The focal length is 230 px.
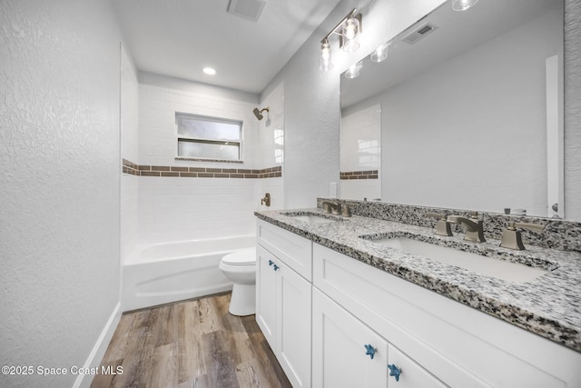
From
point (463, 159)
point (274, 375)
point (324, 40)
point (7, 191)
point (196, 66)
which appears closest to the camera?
point (7, 191)

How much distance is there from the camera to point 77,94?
3.79ft

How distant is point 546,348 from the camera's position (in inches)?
14.1

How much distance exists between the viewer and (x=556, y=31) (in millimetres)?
750

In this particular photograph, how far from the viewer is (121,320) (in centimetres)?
188

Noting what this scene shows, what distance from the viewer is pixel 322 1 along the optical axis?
165cm

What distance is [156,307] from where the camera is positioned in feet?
6.86

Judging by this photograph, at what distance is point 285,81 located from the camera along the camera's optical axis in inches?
98.0

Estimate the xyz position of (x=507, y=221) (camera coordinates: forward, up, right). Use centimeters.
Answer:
(83, -10, 78)

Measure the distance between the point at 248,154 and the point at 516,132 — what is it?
9.17ft

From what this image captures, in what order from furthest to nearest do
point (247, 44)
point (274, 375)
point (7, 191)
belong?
point (247, 44) → point (274, 375) → point (7, 191)

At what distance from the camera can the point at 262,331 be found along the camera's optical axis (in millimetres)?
1523

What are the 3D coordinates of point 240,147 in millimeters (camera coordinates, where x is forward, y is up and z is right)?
(3236, 648, -705)

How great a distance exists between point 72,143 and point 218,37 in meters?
1.52

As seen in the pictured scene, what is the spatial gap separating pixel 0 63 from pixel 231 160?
2408 mm

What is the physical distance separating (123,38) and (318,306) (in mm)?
2600

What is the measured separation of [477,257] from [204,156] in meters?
2.95

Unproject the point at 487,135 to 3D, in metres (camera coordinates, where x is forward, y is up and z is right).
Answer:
(0.89, 0.22, 0.75)

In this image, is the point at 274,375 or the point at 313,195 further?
the point at 313,195

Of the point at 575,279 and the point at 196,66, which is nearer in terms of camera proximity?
the point at 575,279

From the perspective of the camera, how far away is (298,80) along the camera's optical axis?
2.24 meters

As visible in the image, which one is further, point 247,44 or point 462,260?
point 247,44

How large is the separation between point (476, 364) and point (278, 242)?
0.97 meters
